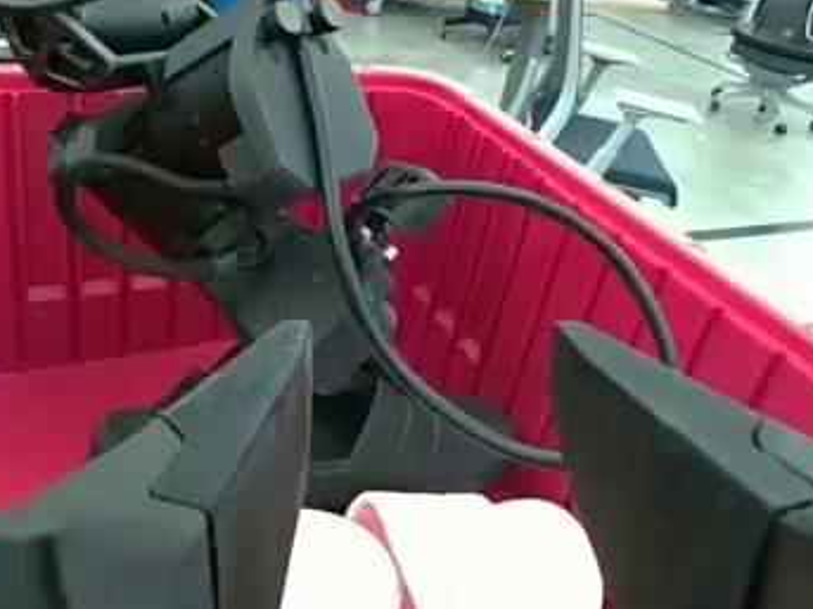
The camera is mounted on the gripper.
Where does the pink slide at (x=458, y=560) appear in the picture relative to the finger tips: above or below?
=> below
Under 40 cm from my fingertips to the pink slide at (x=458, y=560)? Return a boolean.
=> true
